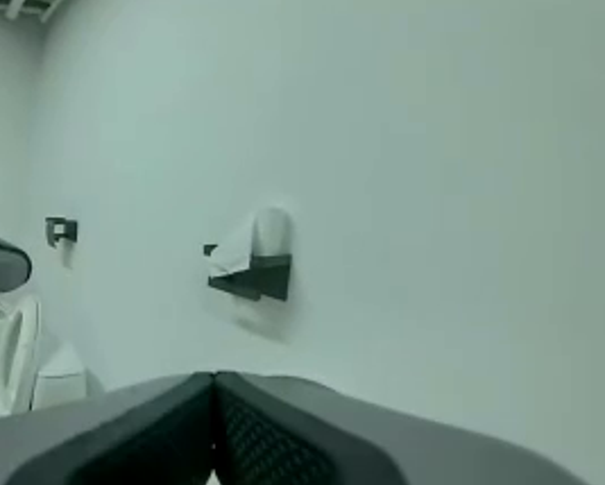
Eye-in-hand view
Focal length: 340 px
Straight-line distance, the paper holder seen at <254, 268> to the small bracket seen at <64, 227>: 1171 millimeters.
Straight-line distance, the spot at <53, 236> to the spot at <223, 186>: 1043 millimeters.
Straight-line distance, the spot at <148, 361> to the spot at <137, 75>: 996 millimeters.
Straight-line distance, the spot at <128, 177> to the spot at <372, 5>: 914 millimeters.
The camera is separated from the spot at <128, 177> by 1054 millimeters.
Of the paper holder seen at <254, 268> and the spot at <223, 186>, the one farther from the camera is the spot at <223, 186>.
